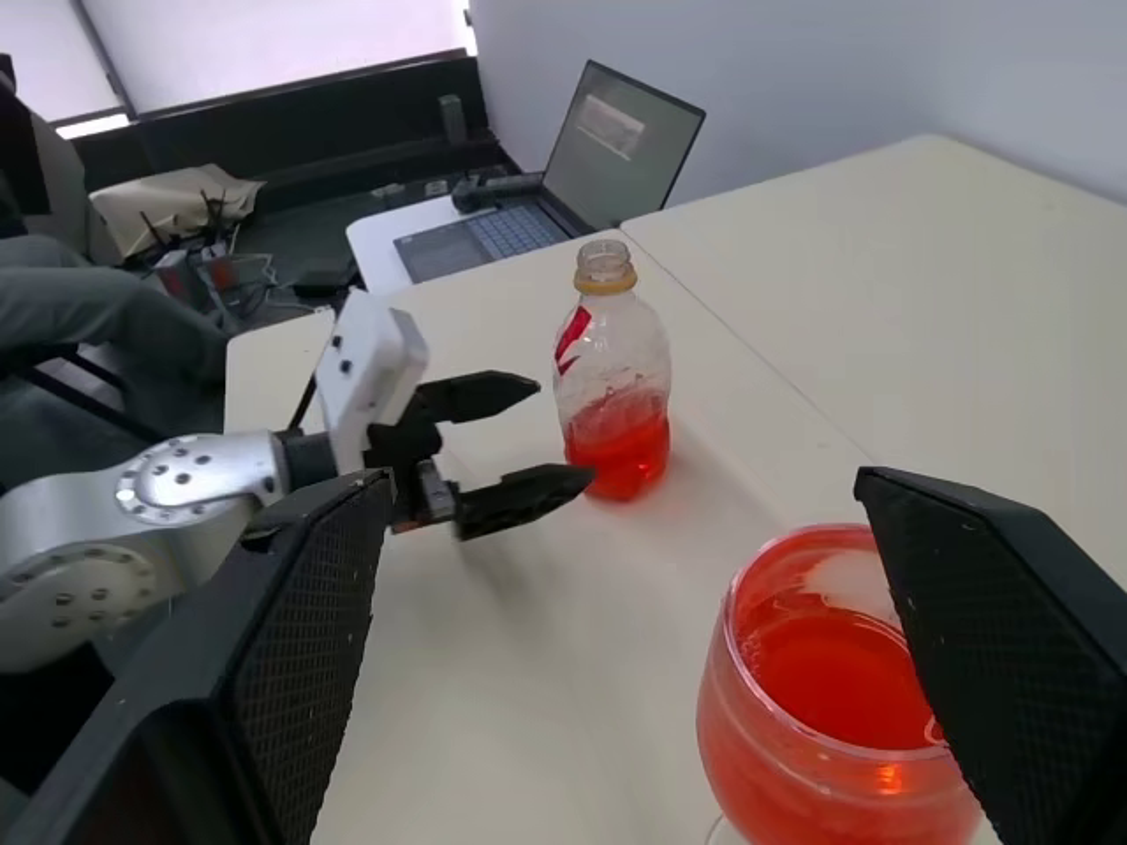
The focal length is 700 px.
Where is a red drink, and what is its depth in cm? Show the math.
Position in the image: (617, 439)
Opposite edges: (566, 447), (668, 447)
Span in the image = 668 - 566 = 102 px
True span ≈ 6.0 cm
Distance = focal length · true span / span in the image = 700 · 6.0 / 102 = 41.2 cm
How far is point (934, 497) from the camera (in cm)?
8.5
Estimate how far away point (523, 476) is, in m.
0.324
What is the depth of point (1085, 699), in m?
0.061
